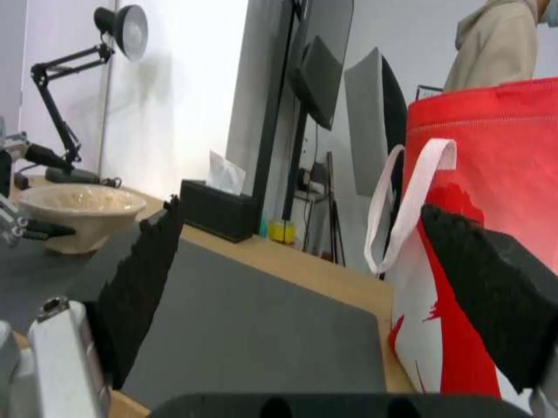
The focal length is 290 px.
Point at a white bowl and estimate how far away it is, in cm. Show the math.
Location: (109, 215)
Opposite edges: (82, 184), (82, 253)
Apparent size = 253 - 184 = 69 px
Physical size ≈ 12.3 cm
Depth = focal length × physical size / apparent size = 290 × 12.3 / 69 = 51.7 cm
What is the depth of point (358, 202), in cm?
315.4
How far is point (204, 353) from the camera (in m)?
0.370
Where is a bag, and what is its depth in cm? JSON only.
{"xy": [491, 173], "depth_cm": 24.6}
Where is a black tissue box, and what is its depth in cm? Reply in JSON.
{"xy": [225, 215], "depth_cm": 81.7}
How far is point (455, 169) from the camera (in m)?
0.268
